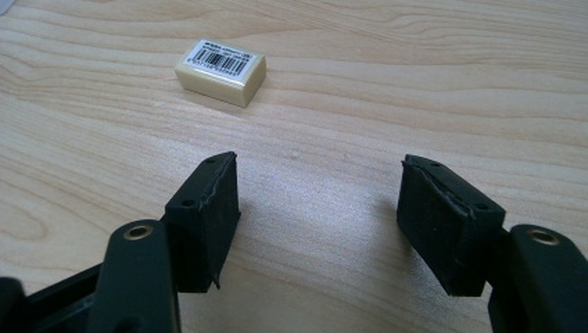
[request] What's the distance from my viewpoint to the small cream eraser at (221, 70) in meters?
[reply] That's 0.123 m.
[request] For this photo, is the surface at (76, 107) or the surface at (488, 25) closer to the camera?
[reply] The surface at (76, 107).
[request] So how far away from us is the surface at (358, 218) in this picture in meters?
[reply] It's about 0.107 m away.
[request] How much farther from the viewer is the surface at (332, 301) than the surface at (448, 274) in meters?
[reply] By about 0.024 m.
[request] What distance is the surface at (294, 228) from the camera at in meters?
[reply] Depth: 0.105 m.
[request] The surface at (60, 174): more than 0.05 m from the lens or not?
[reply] Yes.
